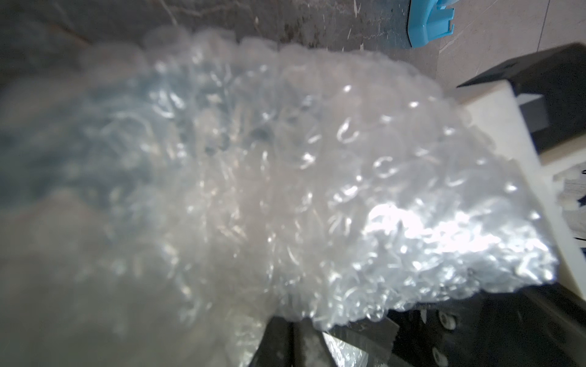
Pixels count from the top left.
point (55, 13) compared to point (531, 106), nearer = point (55, 13)
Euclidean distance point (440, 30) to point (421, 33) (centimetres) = 2
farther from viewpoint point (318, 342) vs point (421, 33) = point (421, 33)
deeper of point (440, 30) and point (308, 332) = point (440, 30)
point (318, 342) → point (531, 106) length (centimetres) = 9
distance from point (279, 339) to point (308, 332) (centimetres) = 1
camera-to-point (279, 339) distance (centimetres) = 6
